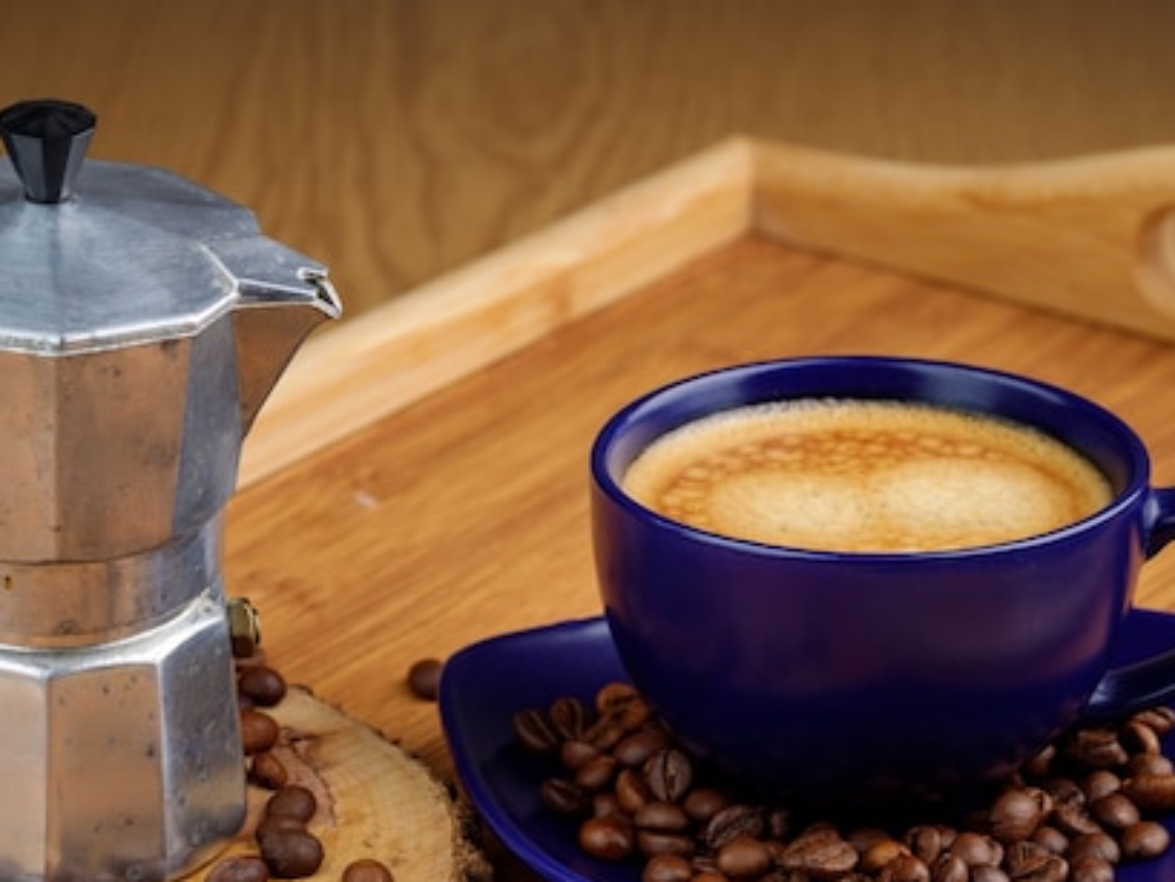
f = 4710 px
[INFO] the coffee crema foam located at (863, 475) z-depth (centimeters): 84.1
[INFO] line length the coffee crema foam located at (863, 475) to the blue coffee cup located at (903, 616) (centimeters): 5.8
[INFO] longest side of the coffee crema foam located at (863, 475) (centimeters): 8.6
[INFO] the aluminium moka pot located at (12, 481) z-depth (centimeters): 77.4
[INFO] the blue coffee cup located at (903, 616) depth from viewpoint (centimeters): 78.9
